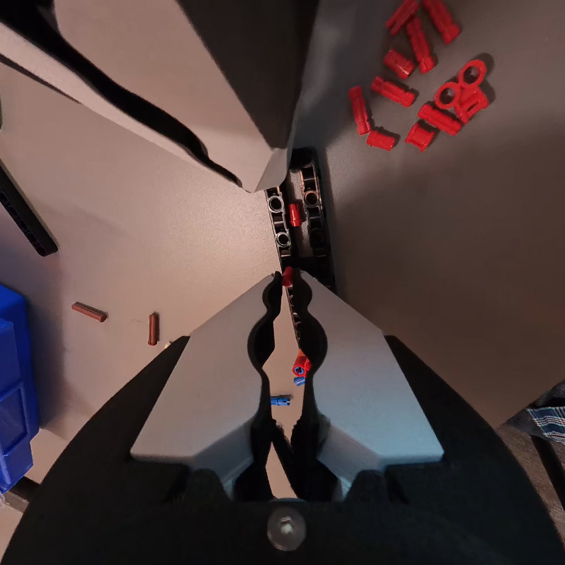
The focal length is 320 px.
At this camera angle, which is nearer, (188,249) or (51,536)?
(51,536)

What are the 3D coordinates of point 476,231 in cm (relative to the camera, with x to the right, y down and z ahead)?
(7.9, -2.0, 13.1)

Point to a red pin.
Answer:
(287, 275)

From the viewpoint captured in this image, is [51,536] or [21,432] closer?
[51,536]

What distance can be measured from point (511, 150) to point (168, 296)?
179 millimetres

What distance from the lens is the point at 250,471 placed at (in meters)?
0.14

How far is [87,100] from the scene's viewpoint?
8.3cm

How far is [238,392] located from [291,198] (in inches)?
3.80

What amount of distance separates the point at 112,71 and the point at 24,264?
0.698ft

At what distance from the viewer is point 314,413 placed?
0.07 meters

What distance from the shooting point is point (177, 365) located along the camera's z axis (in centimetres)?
8.3

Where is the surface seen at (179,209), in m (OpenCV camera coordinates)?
(-0.052, -0.036, 0.166)

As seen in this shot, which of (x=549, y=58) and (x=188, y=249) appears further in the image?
(x=188, y=249)

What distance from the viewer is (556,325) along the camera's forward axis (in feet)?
0.45

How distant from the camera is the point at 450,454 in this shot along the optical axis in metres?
0.06

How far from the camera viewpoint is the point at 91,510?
5.2cm

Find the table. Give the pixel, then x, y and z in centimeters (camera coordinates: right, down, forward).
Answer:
(484, 257), at (8.5, -1.0, 13.4)

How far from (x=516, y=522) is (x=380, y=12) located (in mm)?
143

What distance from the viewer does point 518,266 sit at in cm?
13.1
